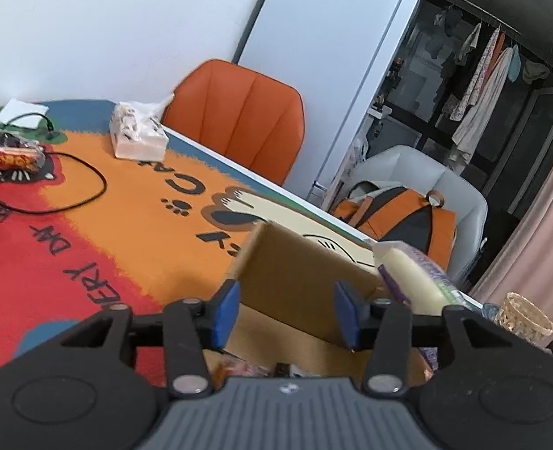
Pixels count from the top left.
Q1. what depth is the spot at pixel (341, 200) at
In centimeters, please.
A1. 99.7 centimeters

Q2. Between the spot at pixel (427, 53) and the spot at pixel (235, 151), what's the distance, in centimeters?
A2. 278.9 centimeters

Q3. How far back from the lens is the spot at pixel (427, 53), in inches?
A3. 110.9 inches

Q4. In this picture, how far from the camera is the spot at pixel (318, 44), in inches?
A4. 42.2 inches

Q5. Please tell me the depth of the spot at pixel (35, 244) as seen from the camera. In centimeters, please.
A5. 27.8 centimeters

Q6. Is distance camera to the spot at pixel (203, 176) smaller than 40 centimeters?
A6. no

